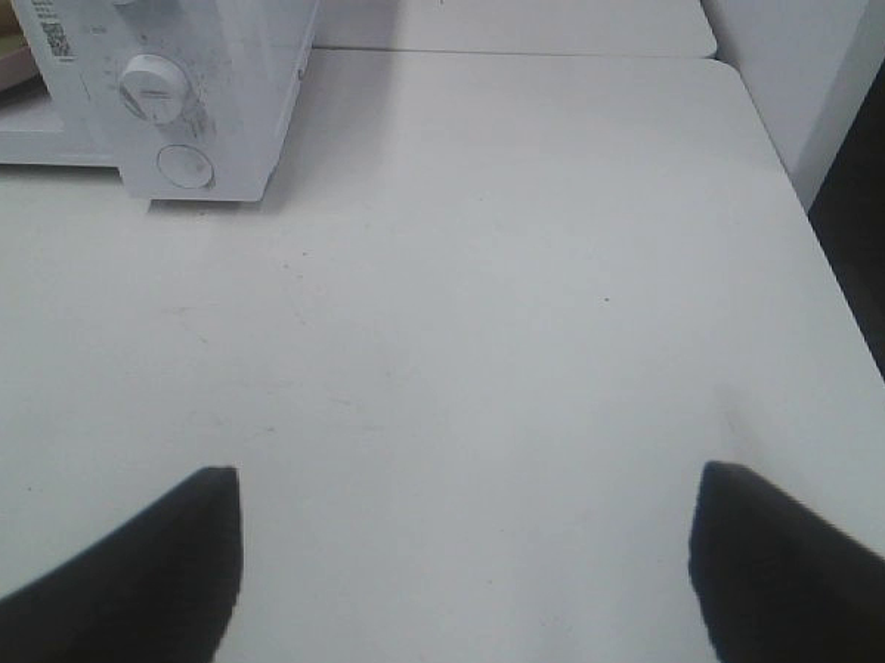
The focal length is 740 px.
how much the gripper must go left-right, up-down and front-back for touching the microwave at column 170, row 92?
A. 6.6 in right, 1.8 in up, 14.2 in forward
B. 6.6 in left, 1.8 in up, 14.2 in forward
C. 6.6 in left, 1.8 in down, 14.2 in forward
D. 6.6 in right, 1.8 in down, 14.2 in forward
B
